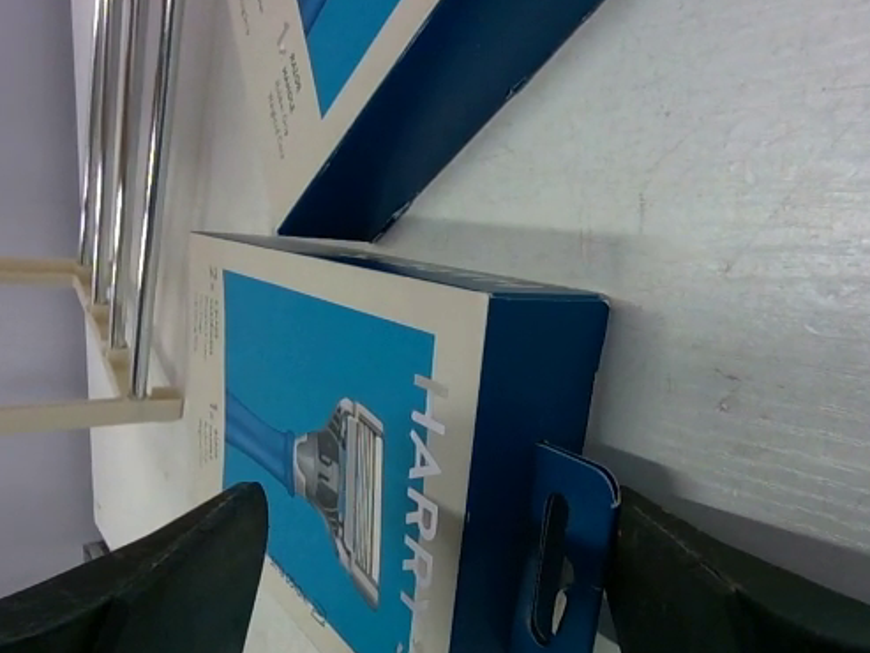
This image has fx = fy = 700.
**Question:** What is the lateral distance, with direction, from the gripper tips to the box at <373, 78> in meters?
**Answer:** 0.011 m to the left, roughly.

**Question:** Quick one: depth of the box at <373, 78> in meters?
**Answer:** About 0.157 m.

